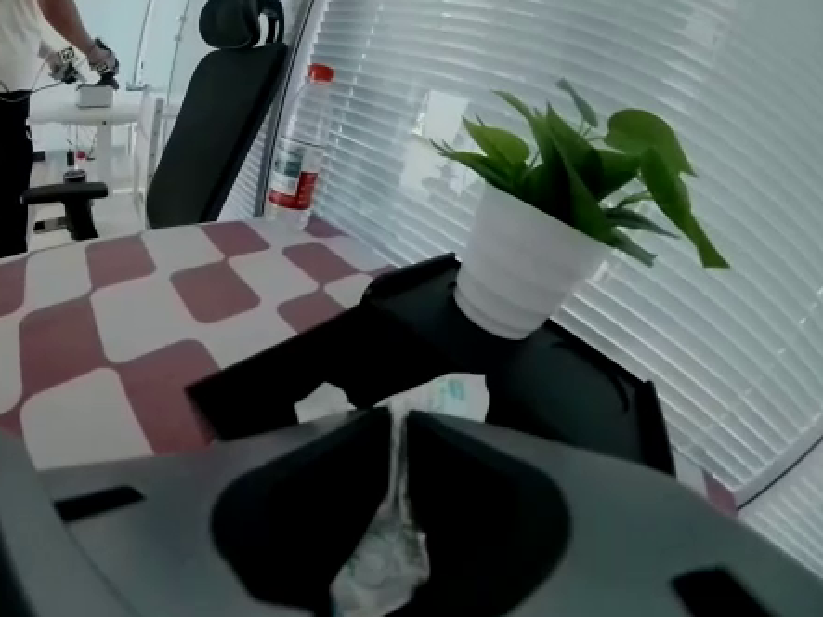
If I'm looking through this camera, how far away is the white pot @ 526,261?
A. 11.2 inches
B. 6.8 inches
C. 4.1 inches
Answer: B
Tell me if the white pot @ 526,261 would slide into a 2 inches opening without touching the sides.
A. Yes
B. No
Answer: B
